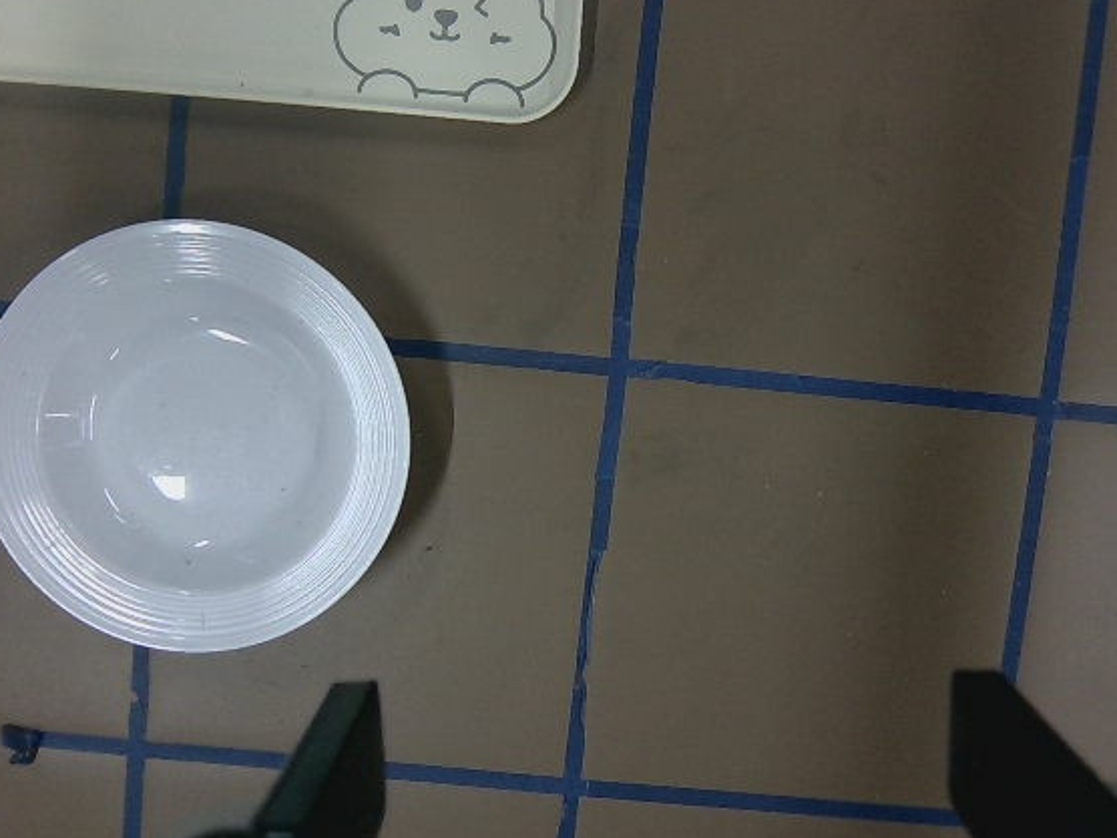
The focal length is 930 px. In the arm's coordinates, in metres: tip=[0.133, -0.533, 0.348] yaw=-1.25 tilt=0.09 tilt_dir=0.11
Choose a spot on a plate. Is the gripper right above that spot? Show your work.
Plate: pixel (191, 410)
Spot straight below the gripper: (603, 453)
Offset right in the image ≈ -0.222 m
Offset up in the image ≈ 0.030 m
Image right, in the arm's axes = (cos(yaw), sin(yaw)) = (cos(-1.25), sin(-1.25)) = (0.315, -0.949)
Image up, in the arm's axes = (-sin(yaw), cos(yaw)) = (0.949, 0.315)
Move = offset right × image right + offset up × image up = -0.222 × (0.315, -0.949) + 0.030 × (0.949, 0.315) = (-0.041, 0.220) m
Goal = tip + move = (0.133, -0.533) + (-0.041, 0.220) = (0.092, -0.313) m
Length of the move = √((-0.041)² + 0.220²) = 0.224 m
Lined up (within 0.02 m)? 0.224 ≥ 0.02, so no
